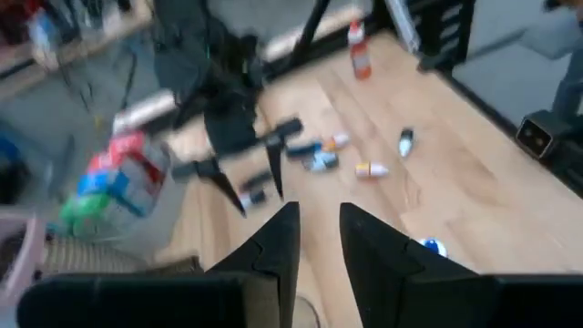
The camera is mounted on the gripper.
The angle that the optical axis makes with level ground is 47°.
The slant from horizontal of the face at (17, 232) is 81°.
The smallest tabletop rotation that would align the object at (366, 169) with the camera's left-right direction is 9°.
